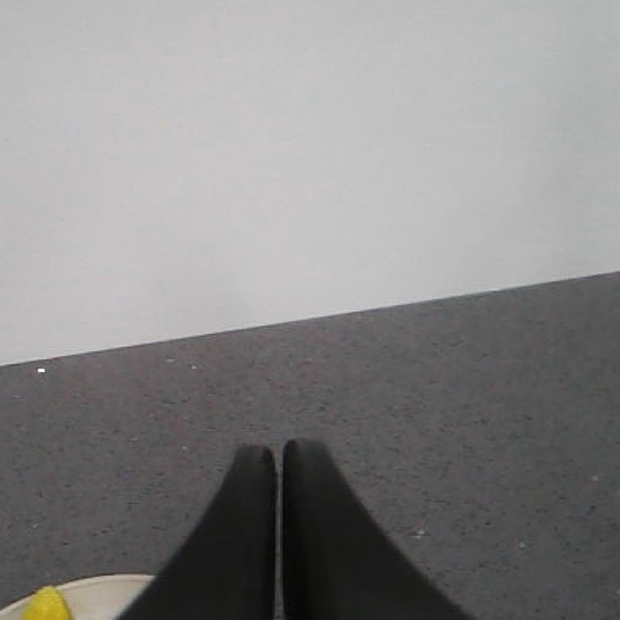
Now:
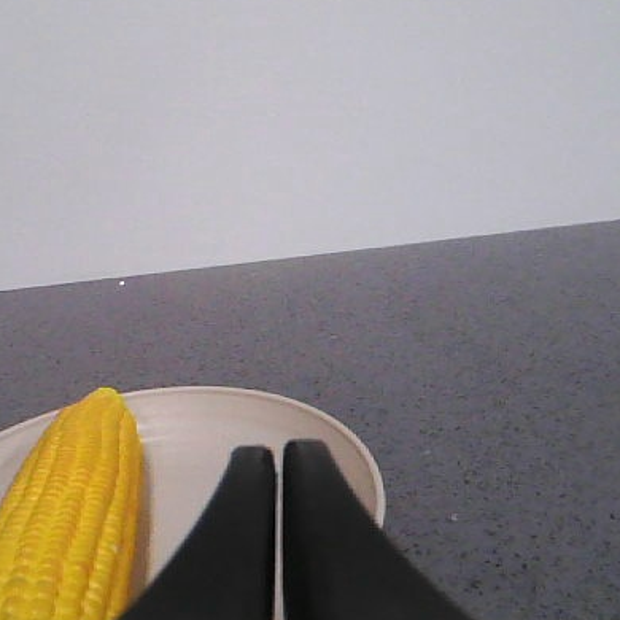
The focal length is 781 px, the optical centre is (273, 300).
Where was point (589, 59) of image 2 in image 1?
[479, 153]
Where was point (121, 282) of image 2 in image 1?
[40, 368]
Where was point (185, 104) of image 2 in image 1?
[95, 201]
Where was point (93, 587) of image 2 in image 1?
out of view
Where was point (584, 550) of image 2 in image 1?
out of view
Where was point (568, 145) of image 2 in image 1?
[459, 227]
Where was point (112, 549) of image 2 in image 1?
out of view
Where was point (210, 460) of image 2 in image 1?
out of view
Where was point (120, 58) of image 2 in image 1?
[26, 160]
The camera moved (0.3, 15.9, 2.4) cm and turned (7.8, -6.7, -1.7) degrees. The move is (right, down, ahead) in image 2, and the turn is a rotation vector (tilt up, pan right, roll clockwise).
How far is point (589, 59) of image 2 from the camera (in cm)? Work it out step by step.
In image 1: (479, 153)
Lens distortion: small
Corrected for the turn = (479, 153) rotated by (-7.8, 6.7, 1.7) degrees = (579, 265)
Shift in y = 265 − 59 = 206 px
Pixels from centre = 265 − 300 = -35 px
Depth = (focal length × move down − pixels from centre × move ahead) / shift = (781 × 15.9 − (-35) × 2.4) / 206 = (12417.9 − (-84)) / 206 = 12501.9 / 206 = 60.7 cm
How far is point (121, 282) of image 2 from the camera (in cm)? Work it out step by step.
In image 1: (40, 368)
Lens distortion: small
Corrected for the turn = (40, 368) rotated by (-7.8, 6.7, 1.7) degrees = (129, 468)
Shift in y = 468 − 282 = 186 px
Pixels from centre = 468 − 300 = 168 px
Depth = (focal length × move down − pixels from centre × move ahead) / shift = (781 × 15.9 − 168 × 2.4) / 186 = (12417.9 − 403.2) / 186 = 12014.7 / 186 = 64.6 cm
